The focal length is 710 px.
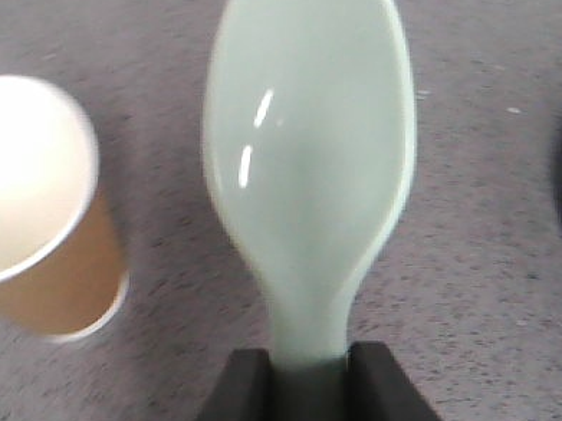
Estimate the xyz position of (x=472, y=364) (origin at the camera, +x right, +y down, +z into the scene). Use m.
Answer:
(0.099, 0.080, 0.367)

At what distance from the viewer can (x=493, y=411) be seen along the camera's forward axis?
0.357 meters

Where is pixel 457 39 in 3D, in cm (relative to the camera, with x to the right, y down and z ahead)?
(11.5, -11.1, 46.1)

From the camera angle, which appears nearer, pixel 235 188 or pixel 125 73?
pixel 235 188

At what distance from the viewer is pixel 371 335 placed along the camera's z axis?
1.229ft

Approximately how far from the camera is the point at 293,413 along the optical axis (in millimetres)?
112

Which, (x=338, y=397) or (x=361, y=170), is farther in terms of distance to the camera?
(x=361, y=170)

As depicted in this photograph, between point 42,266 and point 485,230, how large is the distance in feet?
0.797

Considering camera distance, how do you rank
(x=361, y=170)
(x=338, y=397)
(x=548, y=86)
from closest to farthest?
1. (x=338, y=397)
2. (x=361, y=170)
3. (x=548, y=86)

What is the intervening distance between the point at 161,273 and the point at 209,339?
0.153 feet

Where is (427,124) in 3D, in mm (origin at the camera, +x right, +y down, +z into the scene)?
(90, -53, 432)

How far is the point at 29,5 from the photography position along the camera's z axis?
1.569 feet

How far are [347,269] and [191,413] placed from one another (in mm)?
260

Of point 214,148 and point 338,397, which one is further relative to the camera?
point 214,148

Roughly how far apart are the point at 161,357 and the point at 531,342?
0.194m

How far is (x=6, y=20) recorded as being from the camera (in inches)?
18.62

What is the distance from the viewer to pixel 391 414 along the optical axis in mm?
91

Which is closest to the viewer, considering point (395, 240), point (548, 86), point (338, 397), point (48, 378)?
point (338, 397)

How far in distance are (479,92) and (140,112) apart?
8.28 inches

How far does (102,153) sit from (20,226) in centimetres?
8.3

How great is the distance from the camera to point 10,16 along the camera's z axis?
47.5cm

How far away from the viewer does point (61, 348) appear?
1.232ft

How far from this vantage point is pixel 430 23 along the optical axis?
1.534 ft
